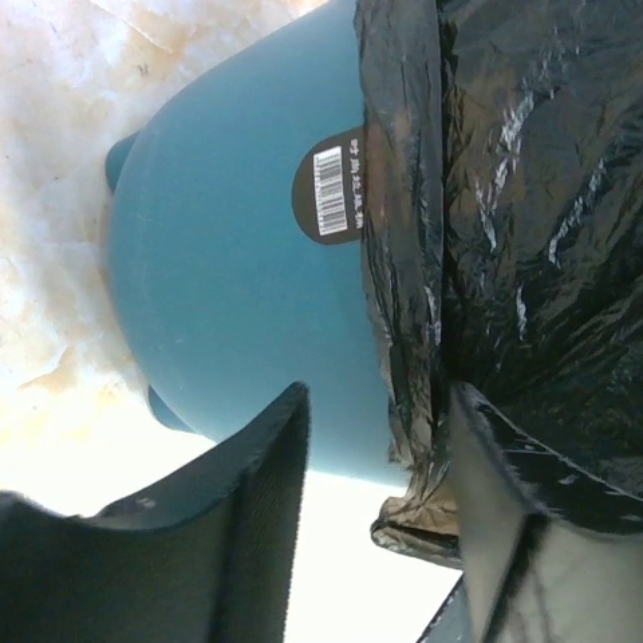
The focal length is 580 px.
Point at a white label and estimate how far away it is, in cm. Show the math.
Location: (328, 160)
Endpoints: (326, 150), (332, 234)
Span in the image = sqrt((332 - 326)^2 + (234 - 150)^2) = 84 px
Actual span ≈ 2.1 cm
Depth = focal length * actual span / span in the image = 580 * 2.1 / 84 = 14.5 cm
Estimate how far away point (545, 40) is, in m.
0.118
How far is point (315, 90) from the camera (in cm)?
15.3
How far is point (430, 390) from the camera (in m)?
0.137
